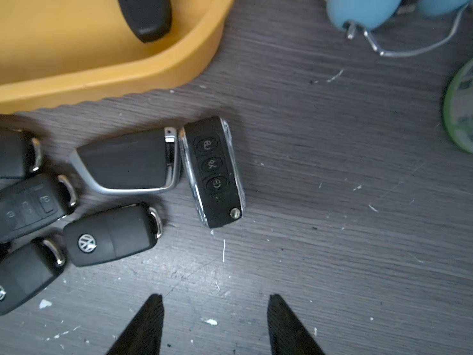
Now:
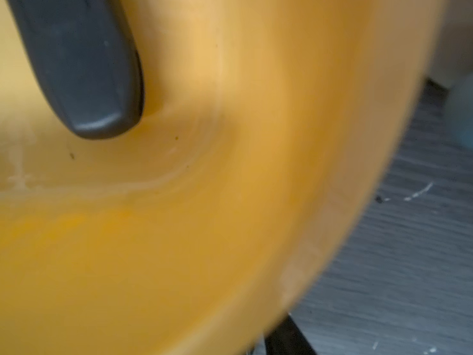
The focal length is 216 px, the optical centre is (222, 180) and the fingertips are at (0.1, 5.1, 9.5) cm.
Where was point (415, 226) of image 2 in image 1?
[335, 98]
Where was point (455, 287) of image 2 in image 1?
[367, 140]
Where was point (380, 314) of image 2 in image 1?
[321, 161]
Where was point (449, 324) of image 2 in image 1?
[367, 167]
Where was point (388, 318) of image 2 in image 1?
[326, 164]
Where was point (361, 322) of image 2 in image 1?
[309, 168]
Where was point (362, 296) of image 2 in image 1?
[307, 149]
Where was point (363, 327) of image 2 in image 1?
[311, 172]
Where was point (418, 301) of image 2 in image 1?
[345, 151]
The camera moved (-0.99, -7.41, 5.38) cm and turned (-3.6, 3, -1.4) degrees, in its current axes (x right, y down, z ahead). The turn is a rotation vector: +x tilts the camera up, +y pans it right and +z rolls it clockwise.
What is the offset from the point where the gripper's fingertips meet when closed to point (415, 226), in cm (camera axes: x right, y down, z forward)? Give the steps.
Match in image 1: (335, 98)
Lens distortion: small, but non-square pixels can throw off triangulation
Depth ≈ 8.7 cm
Right of the camera ≈ 7.8 cm
Down from the camera ≈ 1.7 cm
Offset = (right, down, depth) − fingertips = (7.8, 1.7, 8.7) − (0.1, 5.1, 9.5) = (7.7, -3.4, -0.8) cm
Is that point where the fingertips would close? no
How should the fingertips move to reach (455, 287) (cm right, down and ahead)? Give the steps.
Match in image 1: (367, 140)
Lens distortion: small
Without the rotation = (367, 140) rotated by (3.6, -3, 1.4) degrees = (354, 131)
Parallax in y = 131 − 287 = -156 px
Pixels from centre = 131 − 180 = -49 px
Depth = (focal length × move down − pixels from centre × move ahead) ÷ parallax = (216 × (-7.41) − (-49) × 5.38) ÷ (-156) = (-1600.56 − (-263.62)) ÷ (-156) = -1336.94 ÷ (-156) = 8.6 cm
Right of the camera ≈ 9.3 cm
Down from the camera ≈ 4.0 cm
Offset = (right, down, depth) − fingertips = (9.3, 4.0, 8.6) − (0.1, 5.1, 9.5) = (9.2, -1.1, -0.9) cm
Is that point where the fingertips would close? no
